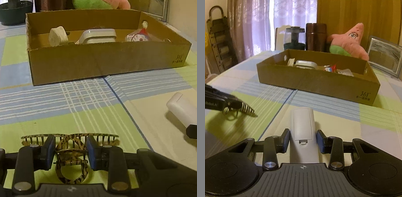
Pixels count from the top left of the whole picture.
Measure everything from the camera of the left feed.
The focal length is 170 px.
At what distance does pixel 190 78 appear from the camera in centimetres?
33.1

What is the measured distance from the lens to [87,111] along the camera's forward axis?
0.742 feet

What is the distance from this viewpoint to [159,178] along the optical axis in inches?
2.58

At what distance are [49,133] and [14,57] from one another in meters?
0.200

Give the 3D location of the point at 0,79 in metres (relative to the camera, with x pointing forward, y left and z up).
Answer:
(0.244, 0.164, 0.032)

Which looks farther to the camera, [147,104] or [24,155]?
[147,104]

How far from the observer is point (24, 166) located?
72 mm

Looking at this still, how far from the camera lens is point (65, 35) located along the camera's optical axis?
12.01 inches

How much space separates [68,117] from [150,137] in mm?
112

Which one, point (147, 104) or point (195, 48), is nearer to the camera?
point (147, 104)

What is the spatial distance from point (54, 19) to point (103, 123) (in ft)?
1.007

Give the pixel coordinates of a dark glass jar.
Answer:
(14, 6)

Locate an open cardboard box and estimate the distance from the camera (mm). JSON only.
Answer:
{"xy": [107, 62], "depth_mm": 267}

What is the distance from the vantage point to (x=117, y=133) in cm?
20.6

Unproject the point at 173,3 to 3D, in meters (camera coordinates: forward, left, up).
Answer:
(0.574, -0.339, 0.398)

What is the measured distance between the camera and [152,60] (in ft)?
0.993

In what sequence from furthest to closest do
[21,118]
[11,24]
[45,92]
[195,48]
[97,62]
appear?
[195,48] → [11,24] → [97,62] → [45,92] → [21,118]

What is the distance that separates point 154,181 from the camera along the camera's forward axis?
6.4cm

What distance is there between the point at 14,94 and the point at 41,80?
4.7cm

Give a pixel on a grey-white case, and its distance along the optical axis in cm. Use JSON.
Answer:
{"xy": [97, 36], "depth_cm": 28.4}
